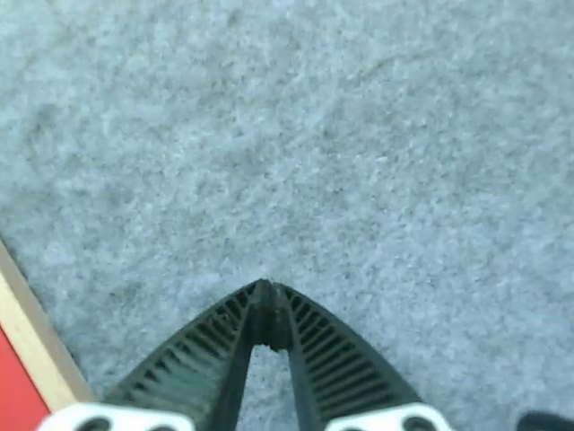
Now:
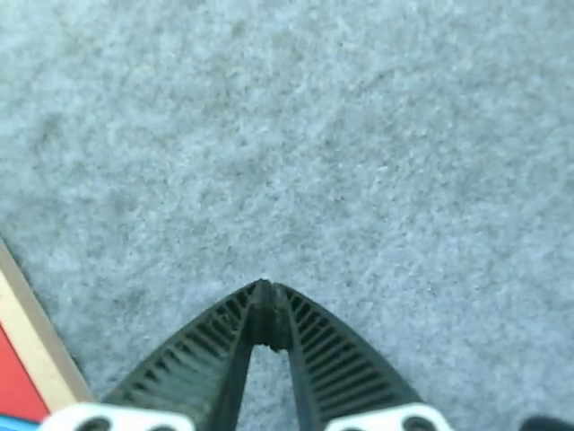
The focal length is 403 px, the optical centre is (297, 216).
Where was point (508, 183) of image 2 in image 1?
[509, 174]
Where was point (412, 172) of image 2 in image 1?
[411, 163]
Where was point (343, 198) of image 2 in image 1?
[341, 190]
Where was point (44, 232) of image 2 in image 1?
[39, 224]
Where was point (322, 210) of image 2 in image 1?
[320, 202]
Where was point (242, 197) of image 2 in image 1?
[239, 188]
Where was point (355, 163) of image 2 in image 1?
[354, 154]
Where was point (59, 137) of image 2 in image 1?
[53, 129]
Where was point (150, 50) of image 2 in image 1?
[144, 39]
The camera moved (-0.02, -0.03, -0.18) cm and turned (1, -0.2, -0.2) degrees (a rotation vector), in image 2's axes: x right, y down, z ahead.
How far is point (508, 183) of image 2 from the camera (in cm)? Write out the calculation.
In image 1: (509, 174)
Lens distortion: small
With the camera's turn undone = (509, 174) rotated by (-1, 0.2, 0.2) degrees = (511, 182)
Disparity in x = 511 - 508 = 3 px, too small to triangulate
Depth ≈ 13.1 cm
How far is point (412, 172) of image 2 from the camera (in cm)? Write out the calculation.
In image 1: (411, 163)
Lens distortion: small
With the camera's turn undone = (411, 163) rotated by (-1, 0.2, 0.2) degrees = (412, 170)
Disparity in y = 170 - 172 = -2 px, too small to triangulate
Depth ≈ 13.4 cm
